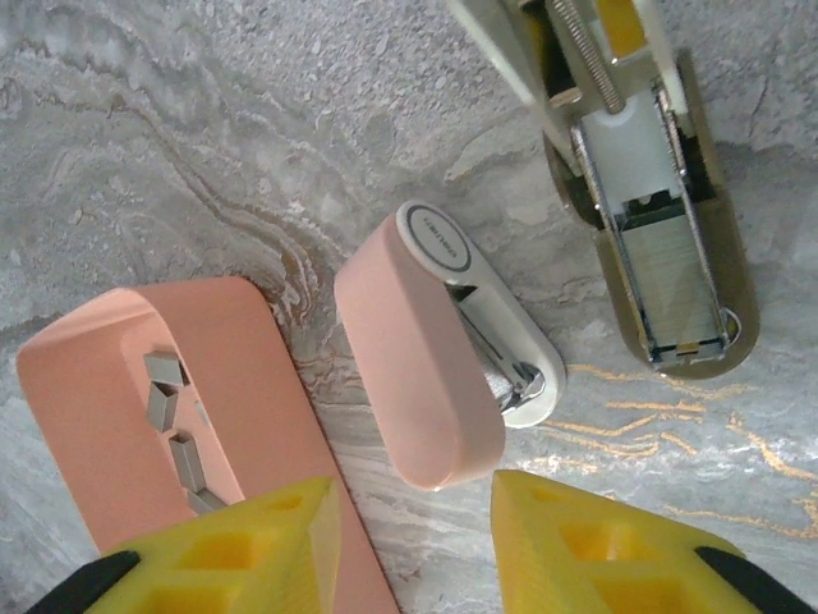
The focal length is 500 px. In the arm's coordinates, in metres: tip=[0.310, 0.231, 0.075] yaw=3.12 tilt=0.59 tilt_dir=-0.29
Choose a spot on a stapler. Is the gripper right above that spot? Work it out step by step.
Stapler: at (594, 69)
Where the gripper would land: (455, 456)
Gap right in the image ≈ 0.021 m
Gap up in the image ≈ 0.074 m
Image right, in the arm's axes = (cos(yaw), sin(yaw)) = (cos(3.12), sin(3.12)) = (-1.000, 0.022)
Image up, in the arm's axes = (-sin(yaw), cos(yaw)) = (-0.022, -1.000)
Move = gap right · image right + gap up · image up = 0.021 · (-1.000, 0.022) + 0.074 · (-0.022, -1.000) = (-0.023, -0.074) m
Goal = tip + move = (0.310, 0.231) + (-0.023, -0.074) = (0.287, 0.157) m
Length of the move = √((-0.023)² + (-0.074)²) = 0.077 m
Lined up (within 0.02 m)? 0.077 ≥ 0.02, so no
